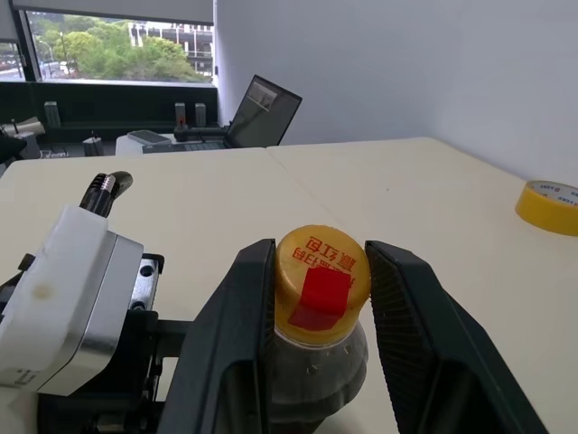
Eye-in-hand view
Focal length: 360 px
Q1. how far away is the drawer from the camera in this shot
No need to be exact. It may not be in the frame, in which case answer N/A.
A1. N/A

Q2. Is the point at x=33, y=408 more remote from the camera than the point at x=394, y=400? Answer yes or no.
A2. yes

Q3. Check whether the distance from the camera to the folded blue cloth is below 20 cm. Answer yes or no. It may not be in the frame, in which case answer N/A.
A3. N/A

Q4. Can you see an orange cap? Answer yes or no.
A4. yes

